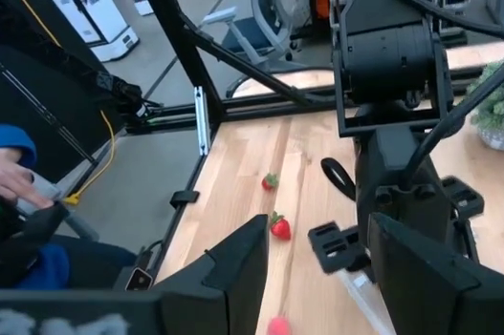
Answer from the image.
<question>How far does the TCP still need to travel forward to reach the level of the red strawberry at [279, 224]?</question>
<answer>Estimated 0.335 m.</answer>
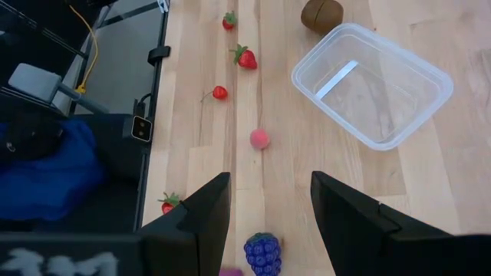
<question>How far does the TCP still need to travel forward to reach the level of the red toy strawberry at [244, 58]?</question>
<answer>Estimated 0.362 m.</answer>
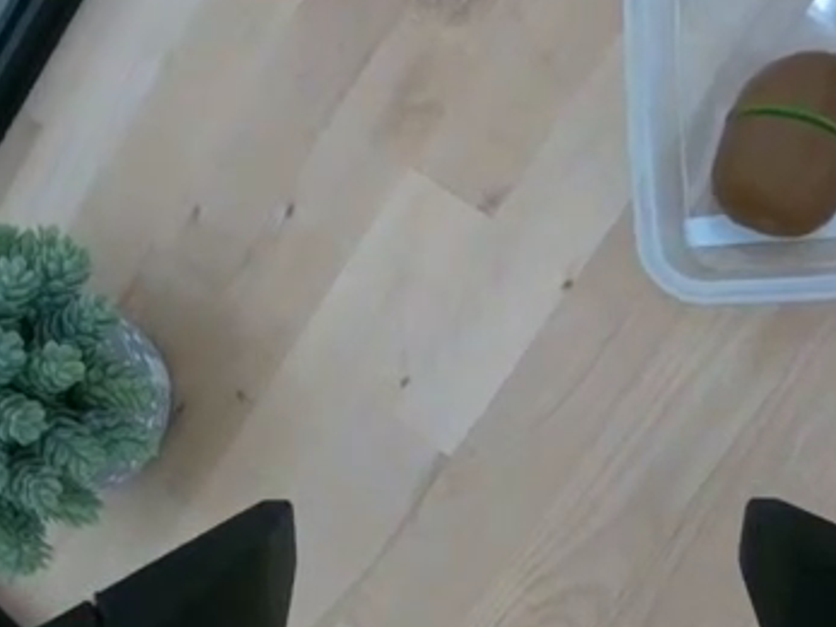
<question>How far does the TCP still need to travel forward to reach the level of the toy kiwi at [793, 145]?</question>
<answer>Estimated 0.191 m.</answer>
